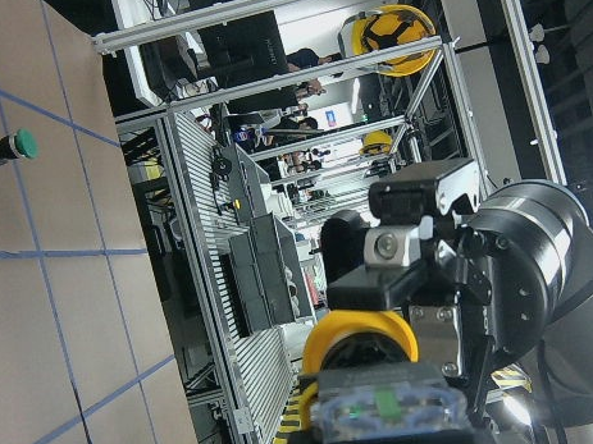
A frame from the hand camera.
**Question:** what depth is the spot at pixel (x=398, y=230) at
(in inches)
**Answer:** 8.3 in from the camera.

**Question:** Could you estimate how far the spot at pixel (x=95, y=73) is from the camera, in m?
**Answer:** Estimated at 1.324 m.

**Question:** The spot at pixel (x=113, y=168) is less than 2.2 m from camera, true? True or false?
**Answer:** true

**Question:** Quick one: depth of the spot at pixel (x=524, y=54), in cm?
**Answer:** The spot at pixel (x=524, y=54) sits about 125.3 cm away.

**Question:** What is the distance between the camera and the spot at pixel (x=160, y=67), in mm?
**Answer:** Around 2023 mm.

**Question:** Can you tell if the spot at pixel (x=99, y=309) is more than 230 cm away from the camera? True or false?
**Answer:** false

